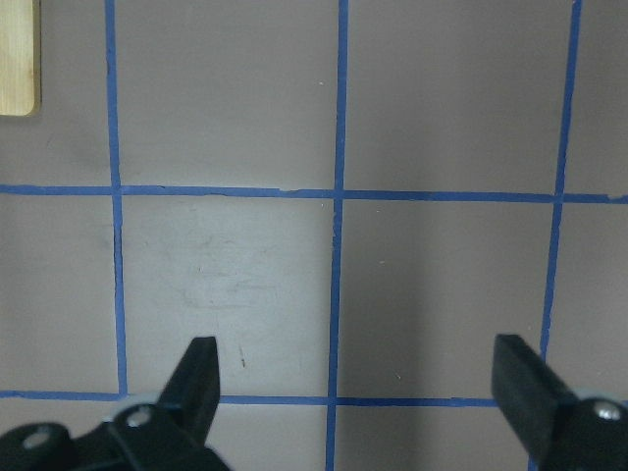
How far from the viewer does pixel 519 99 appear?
1.599 feet

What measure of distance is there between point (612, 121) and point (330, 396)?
0.436 m

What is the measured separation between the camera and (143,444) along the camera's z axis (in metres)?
0.090

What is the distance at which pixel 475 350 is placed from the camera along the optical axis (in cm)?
52.6

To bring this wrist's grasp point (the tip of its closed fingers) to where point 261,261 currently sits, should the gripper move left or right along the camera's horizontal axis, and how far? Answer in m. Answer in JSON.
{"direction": "left", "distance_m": 0.079}

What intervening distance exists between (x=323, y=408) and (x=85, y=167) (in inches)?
14.90

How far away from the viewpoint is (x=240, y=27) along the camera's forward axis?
47.5 centimetres

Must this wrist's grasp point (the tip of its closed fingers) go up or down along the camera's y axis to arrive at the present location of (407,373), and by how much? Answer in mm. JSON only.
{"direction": "down", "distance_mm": 122}

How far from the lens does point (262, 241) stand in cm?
50.7

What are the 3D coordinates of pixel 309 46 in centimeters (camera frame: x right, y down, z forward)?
(-1.3, -19.6, 47.9)

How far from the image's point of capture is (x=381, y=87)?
485mm

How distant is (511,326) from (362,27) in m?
0.367

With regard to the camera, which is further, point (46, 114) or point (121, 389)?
point (121, 389)

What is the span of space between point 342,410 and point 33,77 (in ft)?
1.622

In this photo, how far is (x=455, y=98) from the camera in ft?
1.597

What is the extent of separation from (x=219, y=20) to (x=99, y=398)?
1.456ft

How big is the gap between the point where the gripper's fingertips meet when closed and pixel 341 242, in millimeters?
350

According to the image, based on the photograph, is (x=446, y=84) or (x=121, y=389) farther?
(x=121, y=389)

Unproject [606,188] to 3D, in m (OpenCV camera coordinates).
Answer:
(0.312, -0.049, 0.501)

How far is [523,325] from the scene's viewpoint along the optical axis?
522mm

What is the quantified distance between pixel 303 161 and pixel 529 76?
0.255 meters

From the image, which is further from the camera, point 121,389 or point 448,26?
point 121,389

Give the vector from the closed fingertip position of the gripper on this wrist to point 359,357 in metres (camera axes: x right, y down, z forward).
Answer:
(0.032, 0.103, 0.367)

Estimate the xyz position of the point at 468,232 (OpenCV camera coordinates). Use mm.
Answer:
(162, -2, 507)

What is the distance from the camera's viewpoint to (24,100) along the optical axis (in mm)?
476
